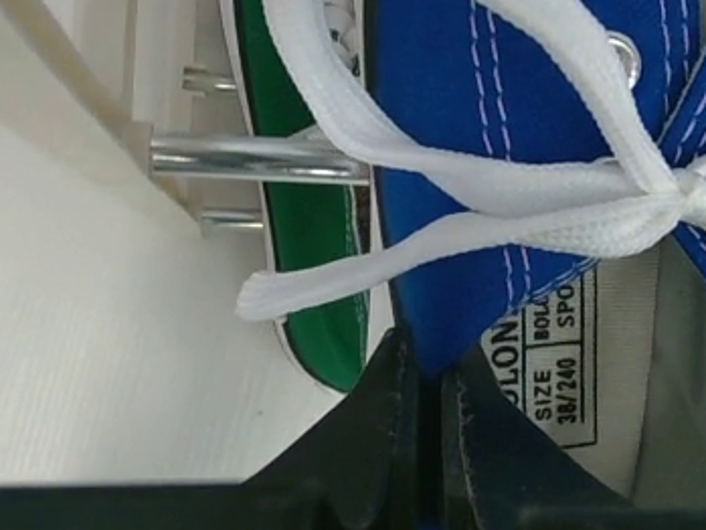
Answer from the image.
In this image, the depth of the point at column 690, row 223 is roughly 0.105 meters.
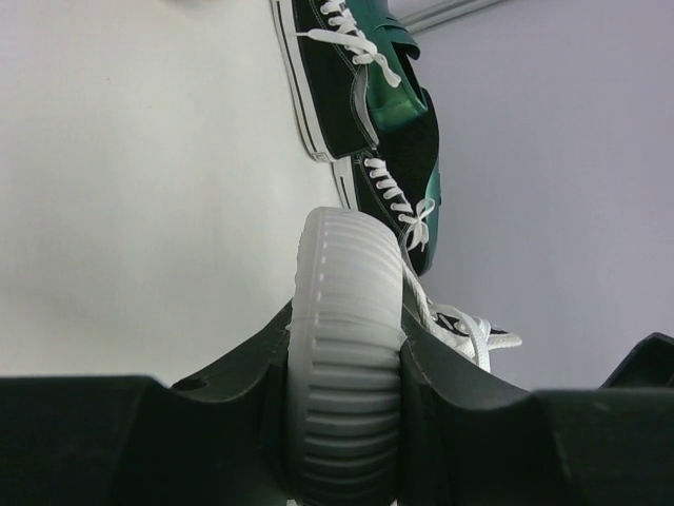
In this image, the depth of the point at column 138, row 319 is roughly 0.276 meters.
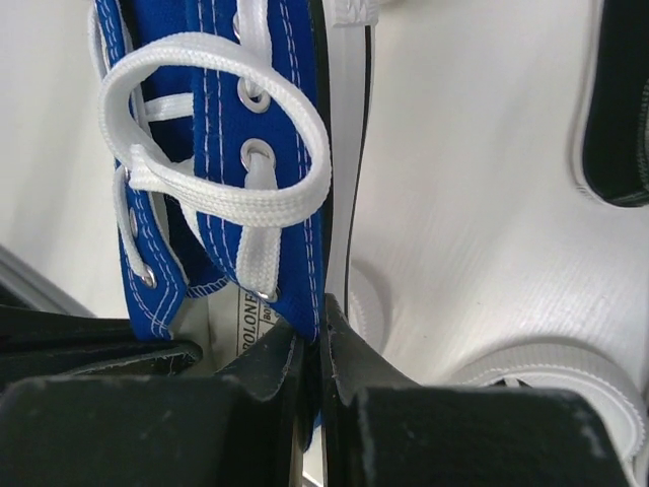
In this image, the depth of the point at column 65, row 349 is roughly 0.140 meters.
